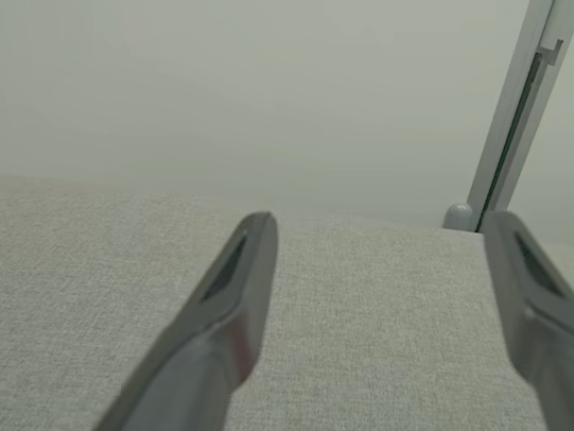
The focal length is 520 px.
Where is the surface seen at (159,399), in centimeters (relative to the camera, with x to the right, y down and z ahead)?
(-1.5, 2.2, 6.8)

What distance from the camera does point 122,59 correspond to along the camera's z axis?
72.4 cm

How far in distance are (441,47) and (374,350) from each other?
49.0 cm

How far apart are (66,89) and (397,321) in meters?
0.614

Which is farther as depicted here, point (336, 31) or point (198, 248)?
point (336, 31)

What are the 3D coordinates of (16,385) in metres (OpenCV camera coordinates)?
(-0.121, 0.078, 0.266)

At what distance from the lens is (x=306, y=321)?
0.314 metres

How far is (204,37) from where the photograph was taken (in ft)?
2.272

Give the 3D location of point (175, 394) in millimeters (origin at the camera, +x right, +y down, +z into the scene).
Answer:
(-13, 22, 69)

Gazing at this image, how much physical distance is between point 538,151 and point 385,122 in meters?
0.232

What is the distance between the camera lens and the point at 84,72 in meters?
0.740

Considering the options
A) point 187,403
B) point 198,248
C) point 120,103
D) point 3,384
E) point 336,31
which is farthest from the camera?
point 120,103

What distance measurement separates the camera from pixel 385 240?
41.6cm

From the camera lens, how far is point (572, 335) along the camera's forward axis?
0.068m

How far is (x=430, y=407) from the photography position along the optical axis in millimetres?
261

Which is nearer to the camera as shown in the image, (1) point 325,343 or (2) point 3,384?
(2) point 3,384

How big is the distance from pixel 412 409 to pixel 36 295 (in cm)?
21.9

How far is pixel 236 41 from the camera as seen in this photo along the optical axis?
68.9 centimetres

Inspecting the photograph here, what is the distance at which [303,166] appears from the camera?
0.764m

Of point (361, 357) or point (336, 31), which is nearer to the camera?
point (361, 357)

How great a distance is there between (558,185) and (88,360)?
0.683 metres

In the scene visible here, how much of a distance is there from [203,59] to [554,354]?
693 millimetres

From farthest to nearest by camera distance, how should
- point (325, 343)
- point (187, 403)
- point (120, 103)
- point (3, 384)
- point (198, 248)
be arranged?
1. point (120, 103)
2. point (198, 248)
3. point (325, 343)
4. point (3, 384)
5. point (187, 403)
